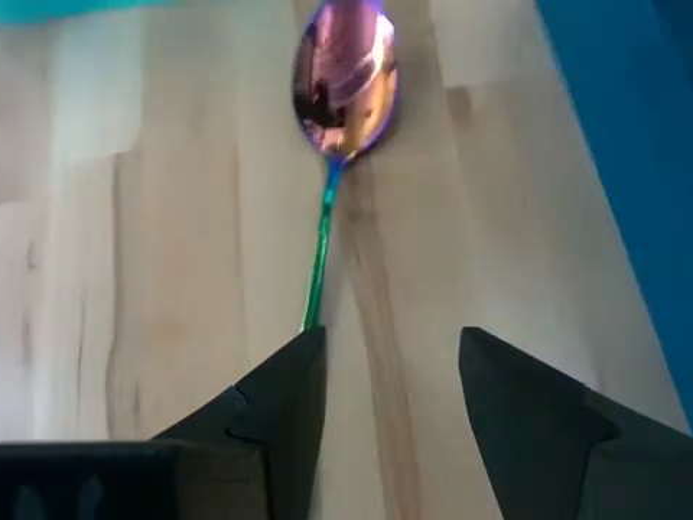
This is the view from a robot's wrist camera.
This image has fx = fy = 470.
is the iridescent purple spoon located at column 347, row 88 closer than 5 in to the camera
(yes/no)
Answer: no
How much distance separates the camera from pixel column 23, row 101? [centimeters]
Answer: approx. 21.9 cm
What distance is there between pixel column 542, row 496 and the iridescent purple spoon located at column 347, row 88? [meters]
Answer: approx. 0.146 m
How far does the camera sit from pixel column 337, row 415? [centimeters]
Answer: approx. 16.1 cm
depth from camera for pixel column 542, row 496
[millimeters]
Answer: approx. 69 mm
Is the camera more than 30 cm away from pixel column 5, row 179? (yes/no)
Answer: no
